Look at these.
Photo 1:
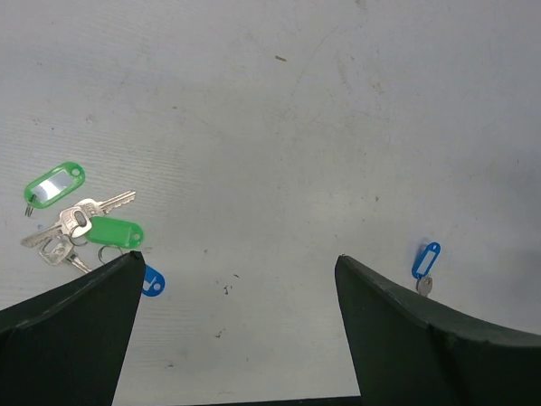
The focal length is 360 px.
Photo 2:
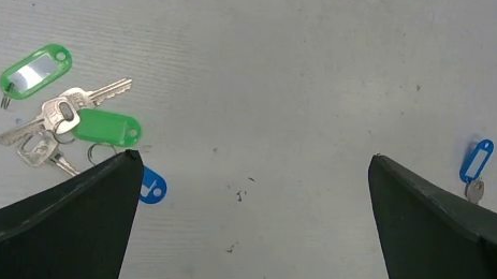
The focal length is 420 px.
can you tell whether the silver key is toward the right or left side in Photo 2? left
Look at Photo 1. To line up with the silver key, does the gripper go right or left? left
